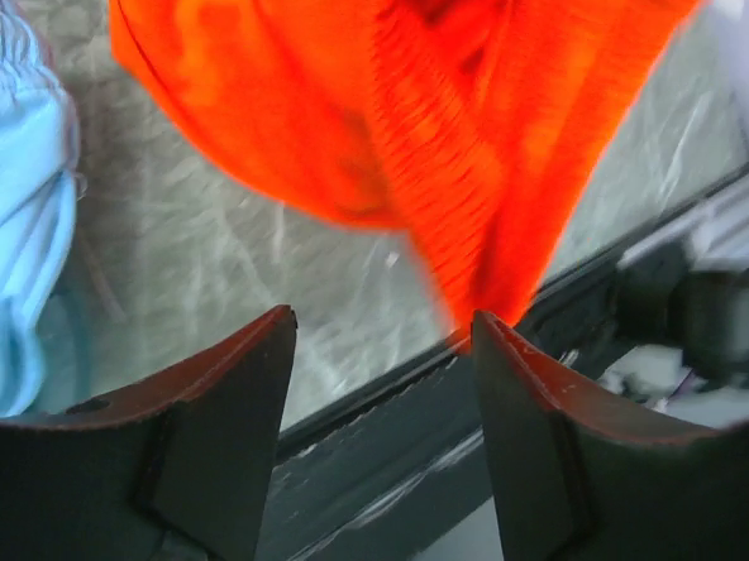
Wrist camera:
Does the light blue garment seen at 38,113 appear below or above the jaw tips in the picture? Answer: In the picture, the light blue garment seen at 38,113 is above the jaw tips.
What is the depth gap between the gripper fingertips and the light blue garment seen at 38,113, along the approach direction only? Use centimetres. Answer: 8 cm forward.
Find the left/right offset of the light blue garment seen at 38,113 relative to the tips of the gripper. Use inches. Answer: Best guess: 5 in to the left.
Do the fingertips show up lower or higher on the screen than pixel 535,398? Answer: In the camera image, the fingertips appear higher than pixel 535,398.
